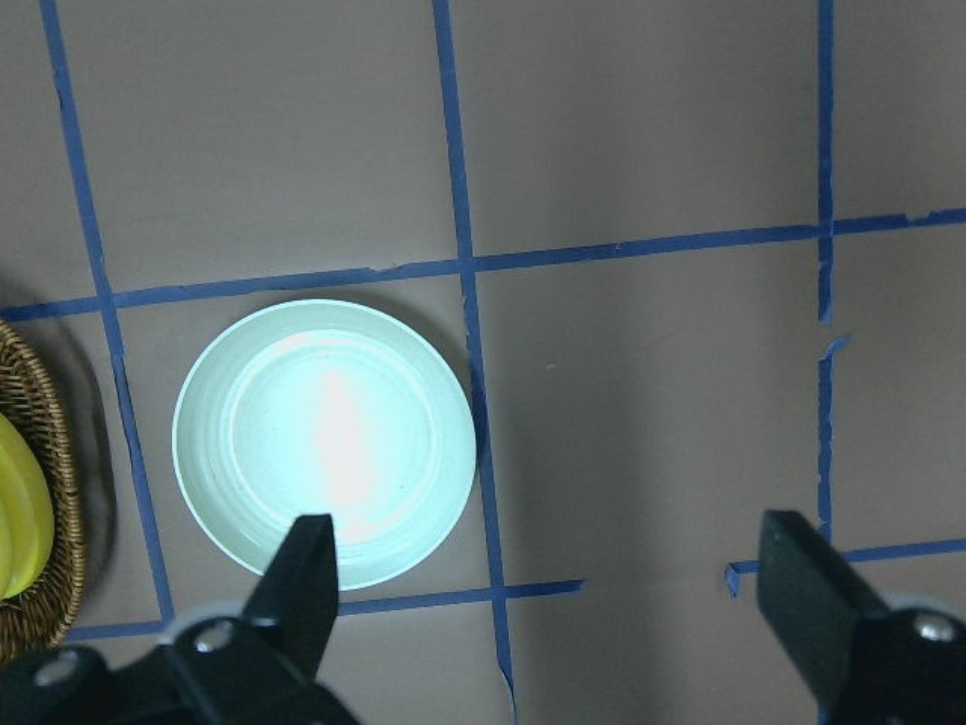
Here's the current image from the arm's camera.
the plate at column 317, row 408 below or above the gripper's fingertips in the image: above
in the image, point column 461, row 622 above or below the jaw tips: below
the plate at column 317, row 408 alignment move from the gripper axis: 137 millimetres left, 58 millimetres down
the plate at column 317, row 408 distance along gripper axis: 305 millimetres
